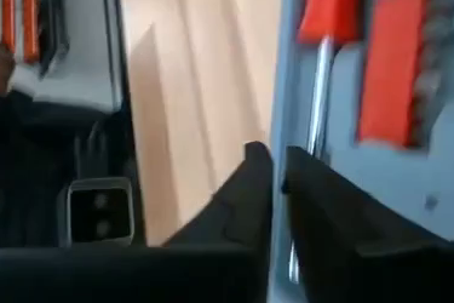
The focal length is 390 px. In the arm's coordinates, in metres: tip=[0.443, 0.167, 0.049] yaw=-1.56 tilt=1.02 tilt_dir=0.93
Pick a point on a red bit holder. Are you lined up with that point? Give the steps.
Red bit holder: pixel (388, 115)
Going straight down, the gripper lands at: (364, 166)
Gap right in the image ≈ 0.011 m
Gap up in the image ≈ 0.016 m
Image right, in the arm's axes = (cos(yaw), sin(yaw)) = (cos(-1.56), sin(-1.56)) = (0.011, -1.000)
Image up, in the arm's axes = (-sin(yaw), cos(yaw)) = (1.000, 0.011)
Move = gap right × image right + gap up × image up = 0.011 × (0.011, -1.000) + 0.016 × (1.000, 0.011) = (0.016, -0.011) m
Goal = tip + move = (0.443, 0.167) + (0.016, -0.011) = (0.459, 0.156) m
Distance to move = √(0.016² + (-0.011)²) = 0.019 m
Lined up (within 0.02 m)? 0.019 < 0.02, so yes
